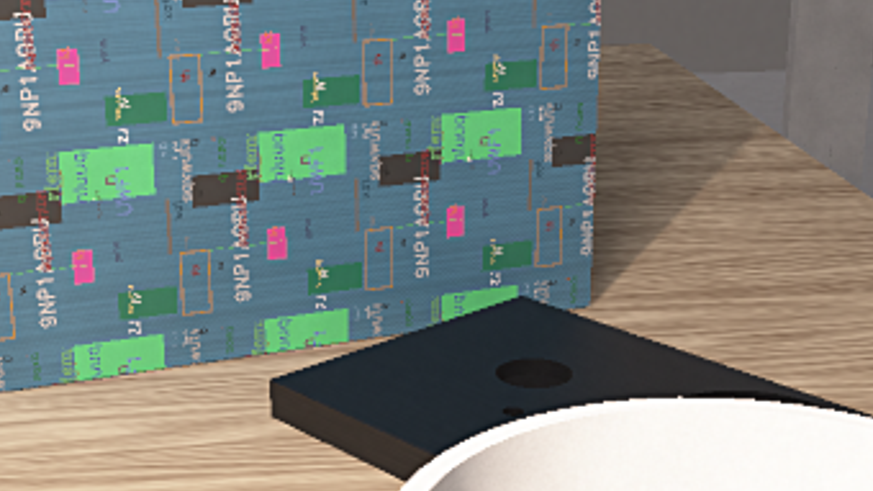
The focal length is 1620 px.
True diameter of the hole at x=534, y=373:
23 mm
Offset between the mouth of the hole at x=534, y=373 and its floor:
5 mm
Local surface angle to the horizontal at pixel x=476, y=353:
0 deg
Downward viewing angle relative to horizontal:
18 deg
